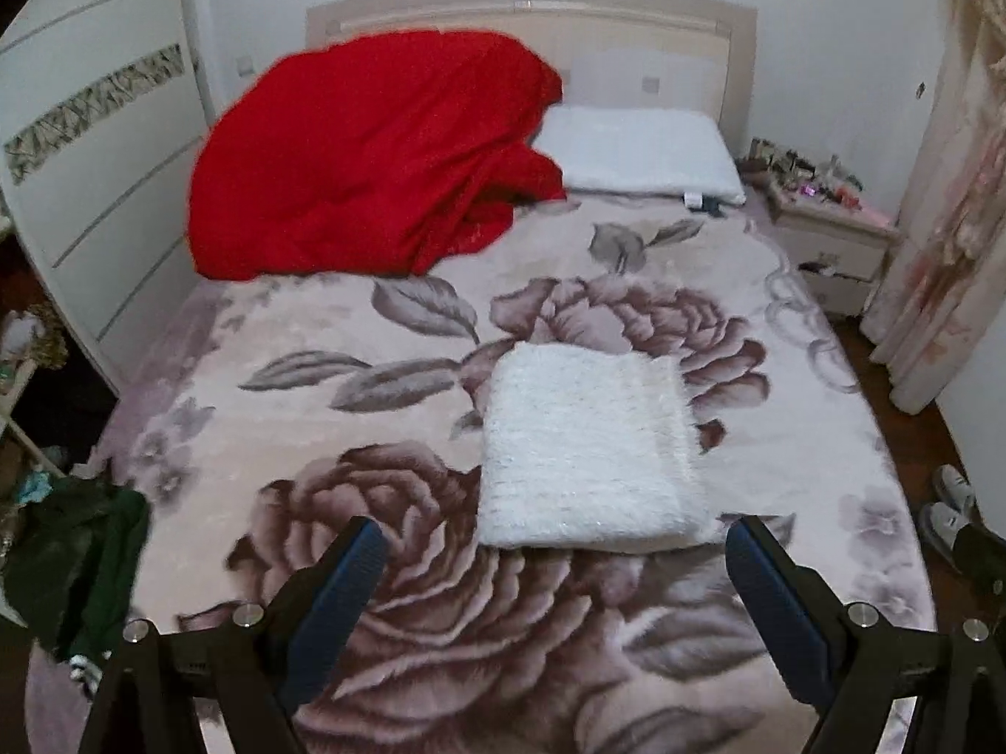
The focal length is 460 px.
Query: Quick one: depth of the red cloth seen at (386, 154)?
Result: Around 0.762 meters.
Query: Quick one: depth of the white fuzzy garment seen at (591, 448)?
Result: Around 0.481 meters.
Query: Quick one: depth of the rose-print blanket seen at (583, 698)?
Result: Around 0.378 meters.
